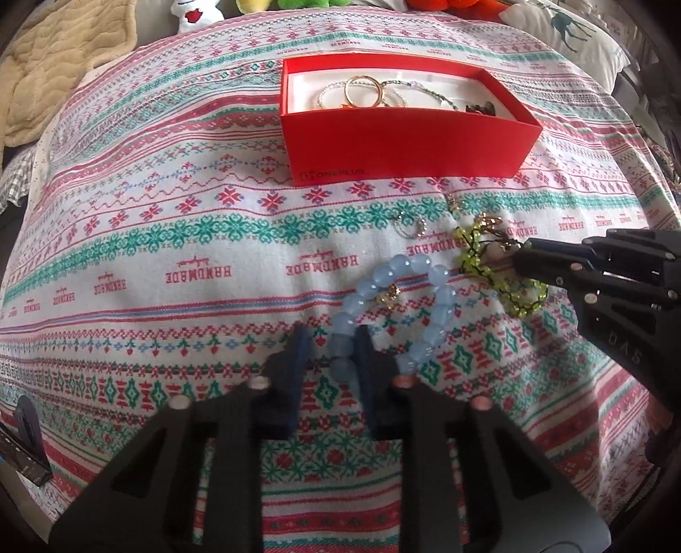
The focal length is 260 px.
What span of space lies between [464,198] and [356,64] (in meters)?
0.134

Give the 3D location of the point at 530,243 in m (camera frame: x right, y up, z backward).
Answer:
(0.124, 0.015, -0.126)

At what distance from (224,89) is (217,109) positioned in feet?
0.099

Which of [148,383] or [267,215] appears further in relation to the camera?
[267,215]

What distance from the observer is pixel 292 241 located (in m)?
0.149

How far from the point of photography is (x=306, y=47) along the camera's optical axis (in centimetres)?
25.4

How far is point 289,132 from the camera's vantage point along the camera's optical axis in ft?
0.412

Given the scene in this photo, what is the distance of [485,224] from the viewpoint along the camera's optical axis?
149 mm

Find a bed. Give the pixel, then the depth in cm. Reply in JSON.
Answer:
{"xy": [170, 221], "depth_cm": 13.8}

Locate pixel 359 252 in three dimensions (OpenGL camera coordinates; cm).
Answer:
(1.6, 0.9, -14.5)

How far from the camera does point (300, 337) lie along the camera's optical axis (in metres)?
0.104

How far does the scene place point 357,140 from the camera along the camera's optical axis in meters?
0.136

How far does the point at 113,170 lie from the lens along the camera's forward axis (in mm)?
168

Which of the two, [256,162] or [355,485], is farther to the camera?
[256,162]

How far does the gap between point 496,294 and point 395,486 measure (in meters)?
0.115

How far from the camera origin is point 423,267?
139 mm

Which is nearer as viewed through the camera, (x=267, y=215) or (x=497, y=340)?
(x=497, y=340)

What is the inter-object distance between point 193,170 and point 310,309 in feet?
0.417

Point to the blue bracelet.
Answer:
[400, 314]
